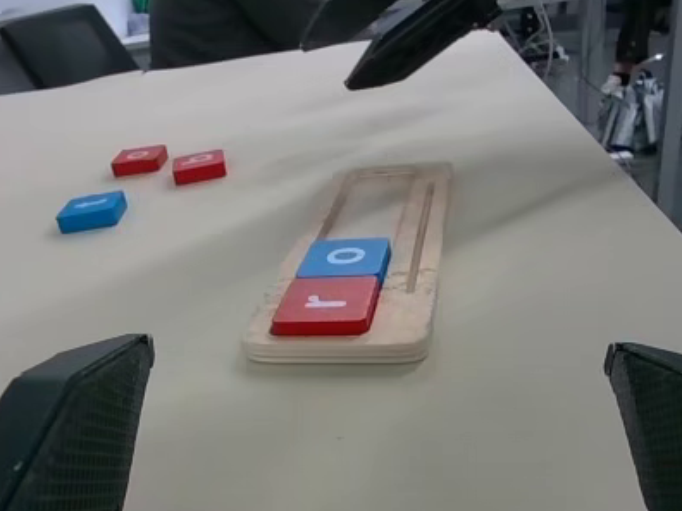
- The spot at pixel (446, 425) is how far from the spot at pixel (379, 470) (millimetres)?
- 24 mm
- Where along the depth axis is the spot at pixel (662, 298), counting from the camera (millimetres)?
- 219 mm
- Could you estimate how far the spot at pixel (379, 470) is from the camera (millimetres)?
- 160 mm
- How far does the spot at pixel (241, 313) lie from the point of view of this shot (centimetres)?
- 24.9 cm
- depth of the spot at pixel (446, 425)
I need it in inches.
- 6.8 in
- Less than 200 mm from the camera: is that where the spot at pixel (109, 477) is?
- yes
